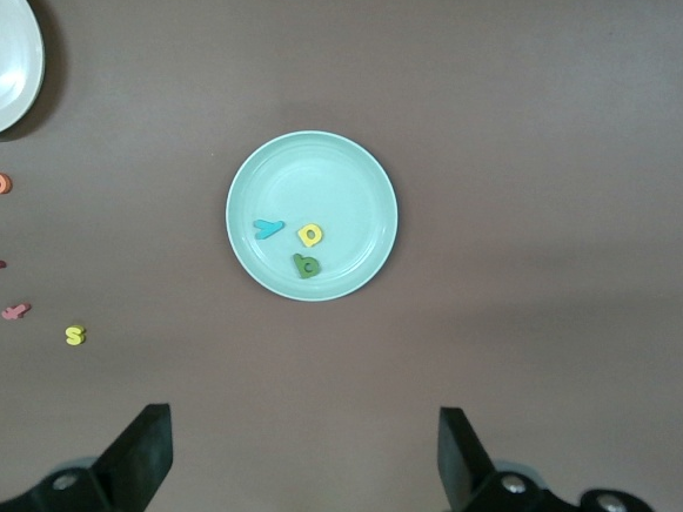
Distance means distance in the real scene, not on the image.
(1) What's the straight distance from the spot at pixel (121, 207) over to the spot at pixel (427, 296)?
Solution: The spot at pixel (121, 207) and the spot at pixel (427, 296) are 39.3 centimeters apart.
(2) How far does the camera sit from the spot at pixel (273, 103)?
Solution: The picture puts the spot at pixel (273, 103) at a depth of 52.5 centimeters.
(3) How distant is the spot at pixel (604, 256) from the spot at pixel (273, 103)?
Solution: A straight line from the spot at pixel (273, 103) to the spot at pixel (604, 256) would be 43.8 centimeters long.
